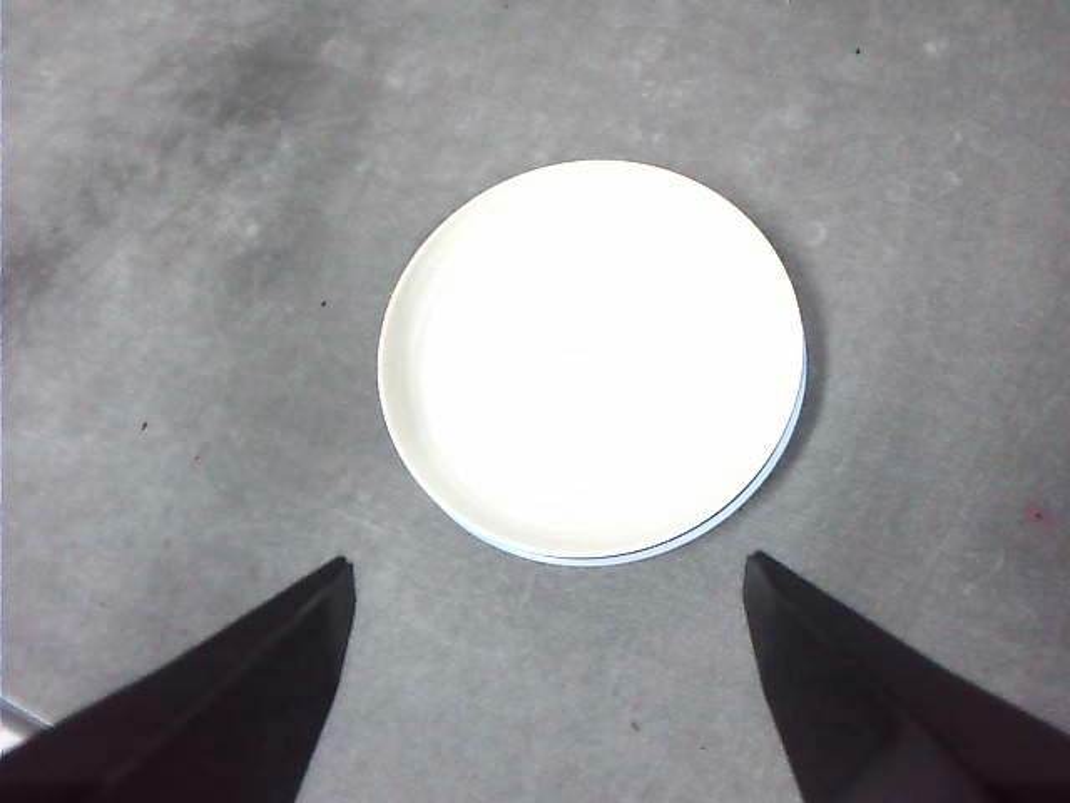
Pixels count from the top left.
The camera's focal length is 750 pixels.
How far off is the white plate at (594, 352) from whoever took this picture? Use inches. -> Close to 15 inches.
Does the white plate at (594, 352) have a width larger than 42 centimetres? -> no
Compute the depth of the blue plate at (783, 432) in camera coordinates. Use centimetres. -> Roughly 33 centimetres from the viewpoint.
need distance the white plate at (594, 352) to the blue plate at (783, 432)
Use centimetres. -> 11 centimetres or so.
